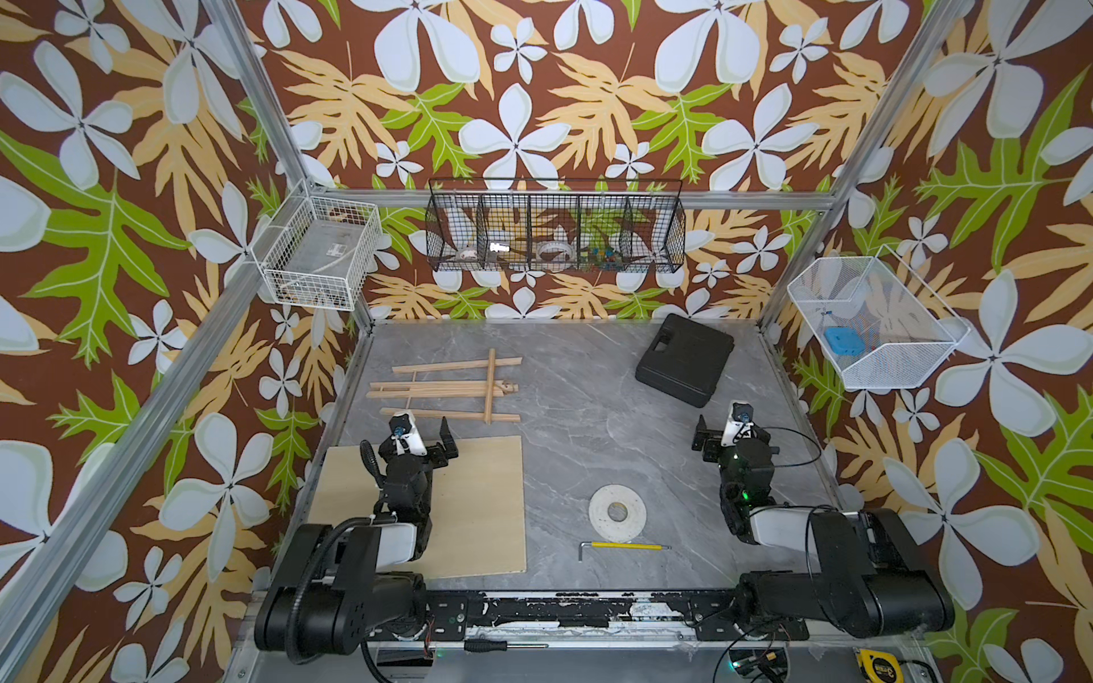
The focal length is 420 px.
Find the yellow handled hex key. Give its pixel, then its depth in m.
(590, 544), 0.837 m
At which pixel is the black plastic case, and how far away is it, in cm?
(684, 351), 109.6 cm
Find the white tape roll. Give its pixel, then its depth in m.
(610, 530), 0.854 m
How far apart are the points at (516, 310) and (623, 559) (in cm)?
73.0
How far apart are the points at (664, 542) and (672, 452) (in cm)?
21.2
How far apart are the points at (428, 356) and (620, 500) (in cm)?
63.1
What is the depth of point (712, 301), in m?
1.216
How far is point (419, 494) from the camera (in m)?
0.702
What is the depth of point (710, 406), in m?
1.047
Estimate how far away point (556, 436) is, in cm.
99.9
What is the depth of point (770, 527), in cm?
62.7
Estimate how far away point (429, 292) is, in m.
1.187
